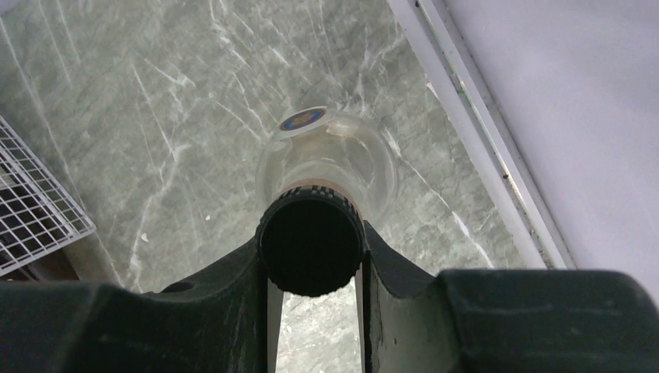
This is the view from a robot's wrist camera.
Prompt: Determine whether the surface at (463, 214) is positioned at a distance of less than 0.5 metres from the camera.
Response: yes

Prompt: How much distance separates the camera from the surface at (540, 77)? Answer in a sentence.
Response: From the viewpoint of this photo, the surface at (540, 77) is 27.2 centimetres away.

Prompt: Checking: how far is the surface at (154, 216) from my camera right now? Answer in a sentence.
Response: The camera sees the surface at (154, 216) at a depth of 35.9 centimetres.

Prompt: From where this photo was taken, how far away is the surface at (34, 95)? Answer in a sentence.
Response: In camera coordinates, the surface at (34, 95) has a depth of 33.7 centimetres.

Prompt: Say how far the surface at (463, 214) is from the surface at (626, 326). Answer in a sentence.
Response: Going straight from the surface at (463, 214) to the surface at (626, 326) covers 33.0 centimetres.

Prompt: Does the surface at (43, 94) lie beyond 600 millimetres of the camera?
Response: no

